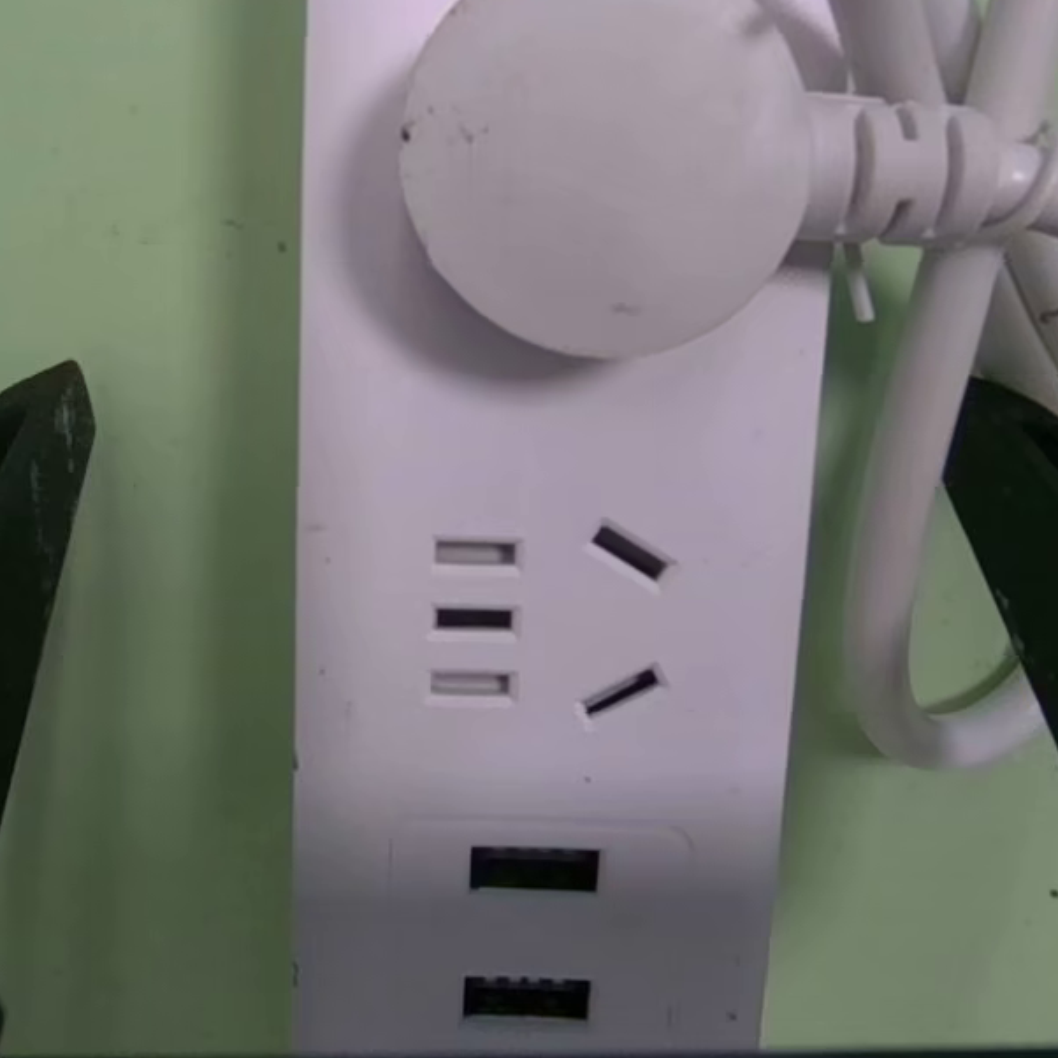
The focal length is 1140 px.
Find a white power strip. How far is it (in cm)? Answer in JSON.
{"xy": [549, 500], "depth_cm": 10.1}
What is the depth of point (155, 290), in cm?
13.3
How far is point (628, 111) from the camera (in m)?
0.082
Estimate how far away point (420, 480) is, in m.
0.100
